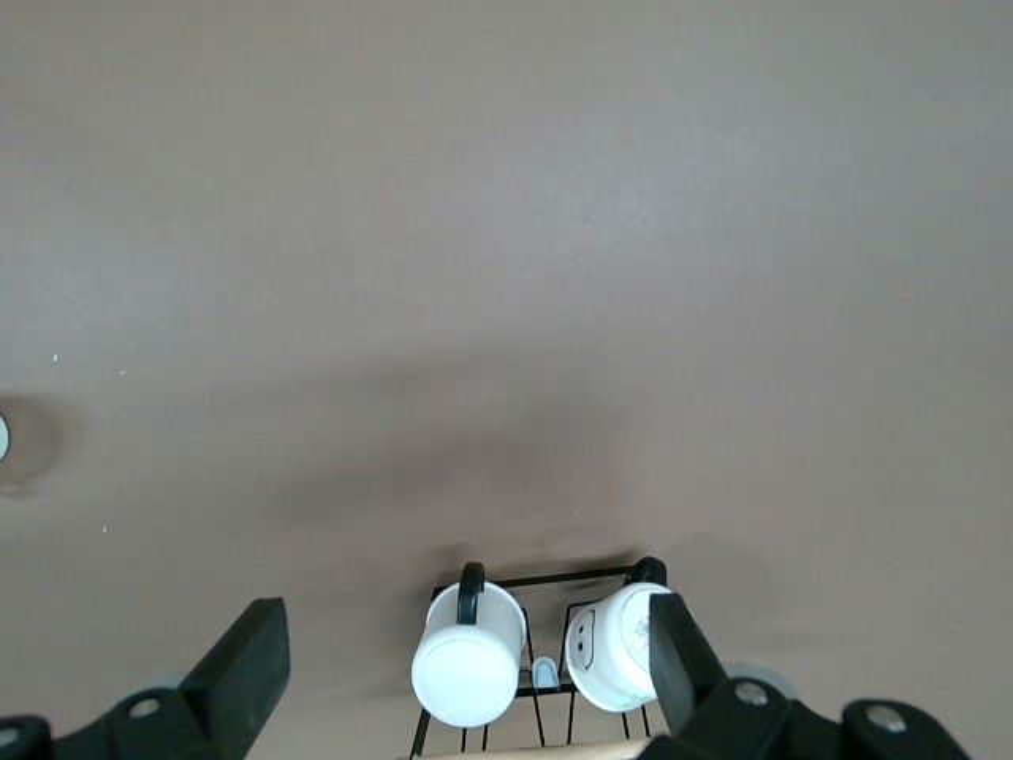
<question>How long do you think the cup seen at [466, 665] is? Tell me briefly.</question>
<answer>At full length, the cup seen at [466, 665] measures close to 119 mm.</answer>
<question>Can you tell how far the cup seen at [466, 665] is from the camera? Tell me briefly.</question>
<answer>Measured from the camera, the cup seen at [466, 665] is 489 mm away.</answer>
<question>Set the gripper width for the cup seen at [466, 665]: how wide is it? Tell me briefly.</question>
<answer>The span of the cup seen at [466, 665] from edge to edge is 80 mm.</answer>
